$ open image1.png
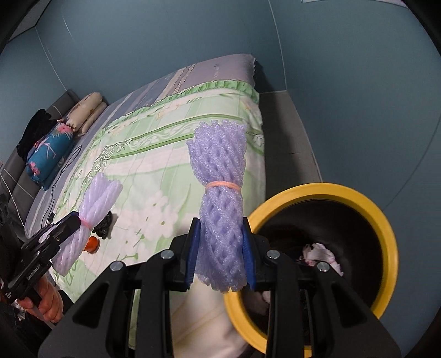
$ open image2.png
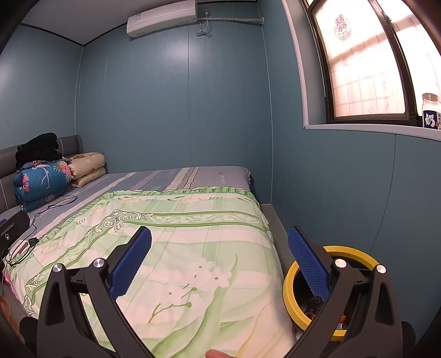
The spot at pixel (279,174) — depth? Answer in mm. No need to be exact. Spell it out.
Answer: one thousand five hundred fourteen millimetres
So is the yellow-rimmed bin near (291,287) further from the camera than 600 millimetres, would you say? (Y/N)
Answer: N
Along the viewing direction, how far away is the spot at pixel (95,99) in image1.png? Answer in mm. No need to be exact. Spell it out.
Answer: one thousand four hundred forty-four millimetres
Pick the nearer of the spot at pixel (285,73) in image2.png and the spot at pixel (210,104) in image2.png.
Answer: the spot at pixel (285,73) in image2.png
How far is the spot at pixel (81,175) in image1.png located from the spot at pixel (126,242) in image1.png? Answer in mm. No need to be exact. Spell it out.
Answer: six hundred fifteen millimetres
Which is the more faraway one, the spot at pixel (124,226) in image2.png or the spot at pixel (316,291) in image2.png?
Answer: the spot at pixel (124,226) in image2.png
